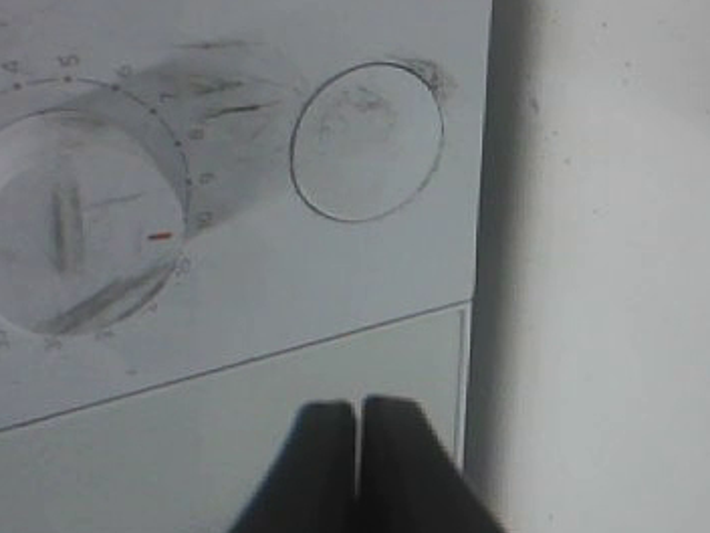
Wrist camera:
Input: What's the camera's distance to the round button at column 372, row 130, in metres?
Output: Around 0.205 metres.
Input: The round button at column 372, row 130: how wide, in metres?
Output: Around 0.034 metres.
